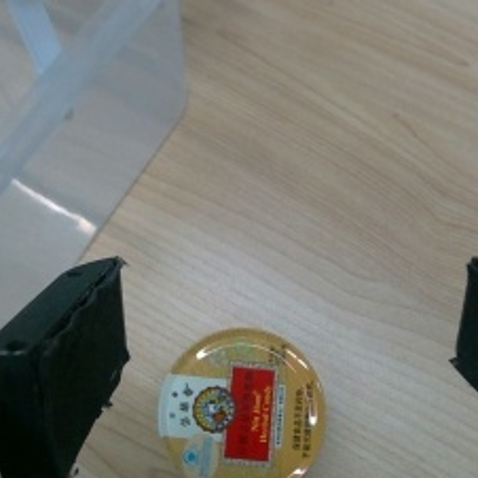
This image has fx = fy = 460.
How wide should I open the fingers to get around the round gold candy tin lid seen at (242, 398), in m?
Around 0.066 m, I'd say.
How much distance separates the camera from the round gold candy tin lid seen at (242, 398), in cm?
Roughly 18.9 cm.
